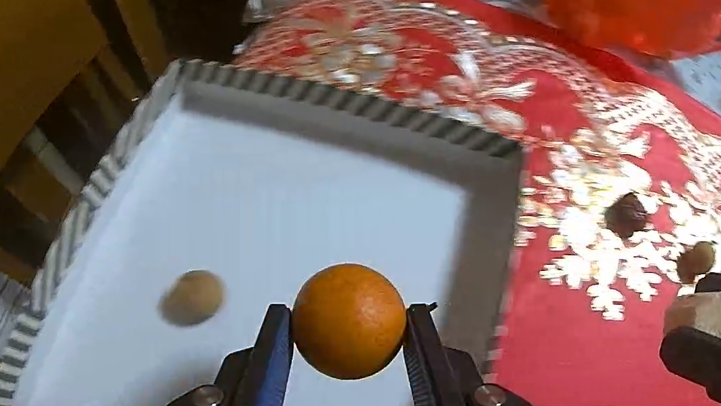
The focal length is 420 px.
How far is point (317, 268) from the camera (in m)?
0.219
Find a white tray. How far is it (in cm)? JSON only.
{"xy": [262, 187], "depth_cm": 24.2}
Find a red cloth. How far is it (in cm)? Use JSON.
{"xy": [601, 129], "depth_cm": 27.2}
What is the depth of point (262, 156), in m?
0.252
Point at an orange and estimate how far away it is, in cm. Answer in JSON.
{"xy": [349, 316], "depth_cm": 10.6}
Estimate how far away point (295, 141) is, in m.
0.257
